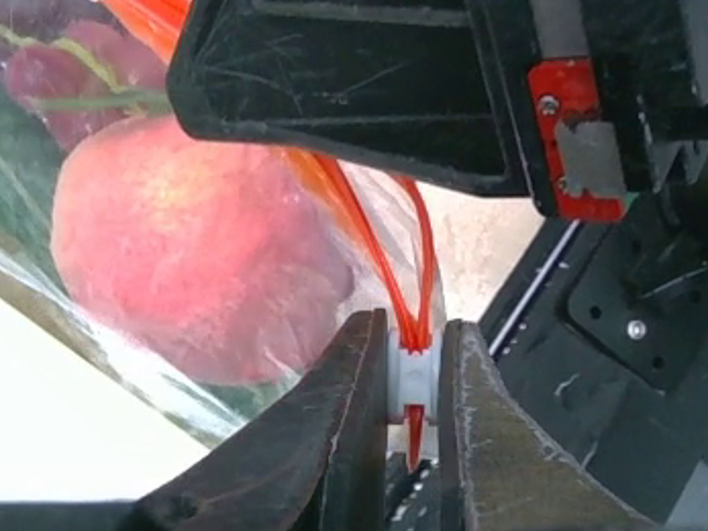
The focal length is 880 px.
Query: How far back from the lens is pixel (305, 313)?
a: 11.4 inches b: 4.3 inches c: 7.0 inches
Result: c
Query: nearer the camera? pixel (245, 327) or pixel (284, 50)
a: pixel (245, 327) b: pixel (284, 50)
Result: b
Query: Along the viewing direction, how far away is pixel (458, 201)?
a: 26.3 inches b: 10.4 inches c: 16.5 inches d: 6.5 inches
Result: c
